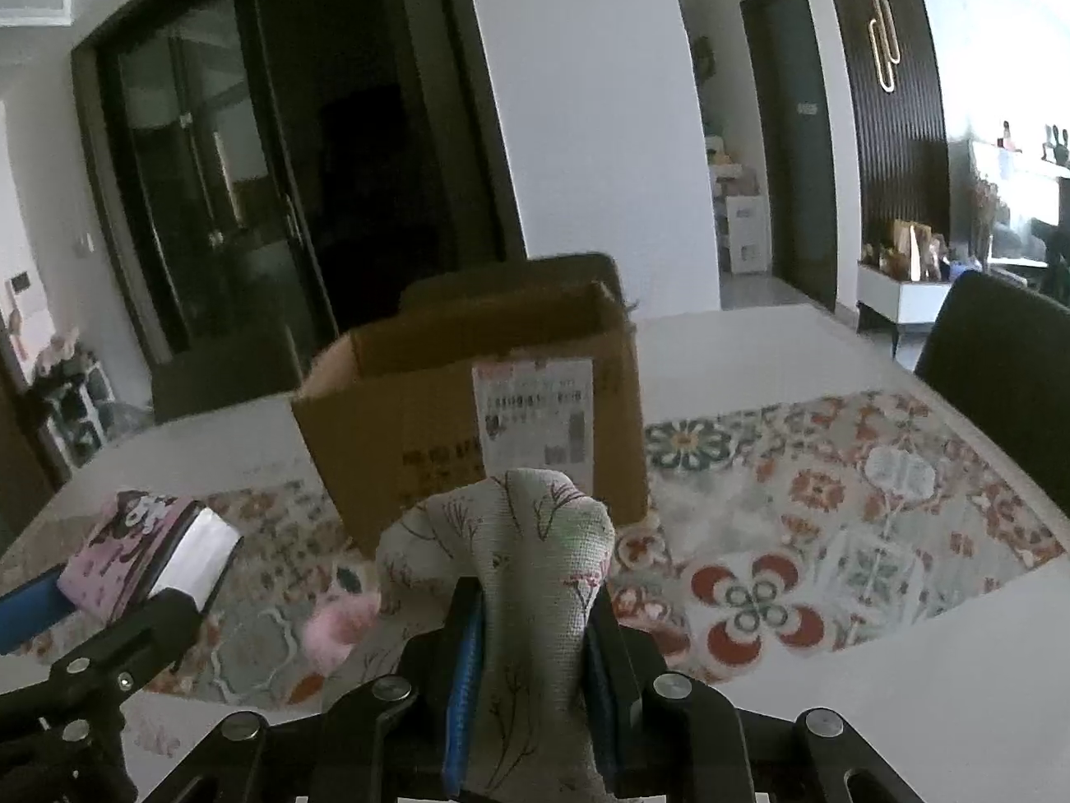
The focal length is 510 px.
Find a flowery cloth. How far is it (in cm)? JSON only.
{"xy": [797, 531], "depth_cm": 33.5}
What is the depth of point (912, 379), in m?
0.47
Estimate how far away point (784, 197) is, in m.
2.86
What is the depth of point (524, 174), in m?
1.32
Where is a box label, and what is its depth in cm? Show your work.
Pixel: (531, 408)
Edge pixels: (478, 426), (592, 426)
Apparent span = 592 - 478 = 114 px
True span ≈ 7.4 cm
Distance from the camera = focal length * true span / apparent span = 510 * 7.4 / 114 = 33.1 cm
